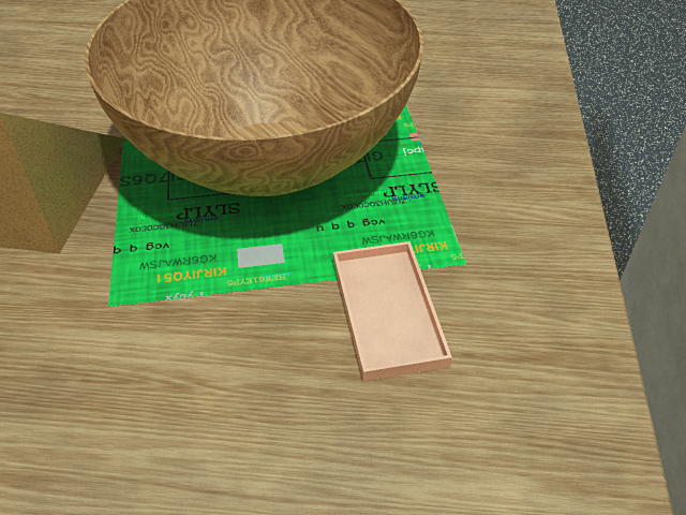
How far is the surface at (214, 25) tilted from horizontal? 64°.
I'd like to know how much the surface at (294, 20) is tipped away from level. 64°.
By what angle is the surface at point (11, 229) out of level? 90°.
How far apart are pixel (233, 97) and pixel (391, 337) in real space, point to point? 0.28 m.
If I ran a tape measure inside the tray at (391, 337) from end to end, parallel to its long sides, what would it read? 0.10 m.
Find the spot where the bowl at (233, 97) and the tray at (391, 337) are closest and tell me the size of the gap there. 0.05 m.
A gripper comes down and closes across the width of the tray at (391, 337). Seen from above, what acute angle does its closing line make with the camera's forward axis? 79°.
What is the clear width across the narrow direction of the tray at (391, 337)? 0.05 m.
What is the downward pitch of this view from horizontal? 47°.
